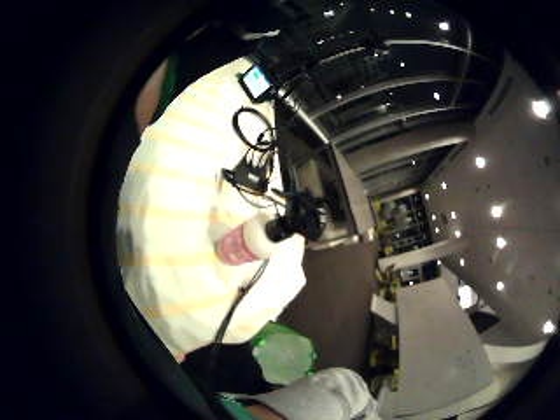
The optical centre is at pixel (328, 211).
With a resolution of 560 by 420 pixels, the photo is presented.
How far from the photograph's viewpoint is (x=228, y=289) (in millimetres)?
182

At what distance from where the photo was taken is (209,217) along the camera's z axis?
0.189 meters

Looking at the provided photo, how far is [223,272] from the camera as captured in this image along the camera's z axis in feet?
0.611

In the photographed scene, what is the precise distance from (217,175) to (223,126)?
132 millimetres

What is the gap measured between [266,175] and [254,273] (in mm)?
233

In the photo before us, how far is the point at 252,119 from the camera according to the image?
326mm

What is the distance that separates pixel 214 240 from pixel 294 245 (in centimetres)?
21.1

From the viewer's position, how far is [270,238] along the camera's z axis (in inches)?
5.88

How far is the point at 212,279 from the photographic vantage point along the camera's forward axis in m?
0.164

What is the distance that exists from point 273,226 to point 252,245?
0.111ft

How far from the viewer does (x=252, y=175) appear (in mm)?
284

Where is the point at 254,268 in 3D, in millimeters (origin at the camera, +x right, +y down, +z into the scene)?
(-147, 113, 247)

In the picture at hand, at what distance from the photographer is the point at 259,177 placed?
0.303 m

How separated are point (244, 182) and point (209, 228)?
0.118 metres

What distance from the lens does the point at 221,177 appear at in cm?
22.4

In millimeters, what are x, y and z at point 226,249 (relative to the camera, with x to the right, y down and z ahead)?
(-146, 54, 168)

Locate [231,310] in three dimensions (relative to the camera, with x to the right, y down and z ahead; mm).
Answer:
(-167, 171, 171)

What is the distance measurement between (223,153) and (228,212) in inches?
5.13
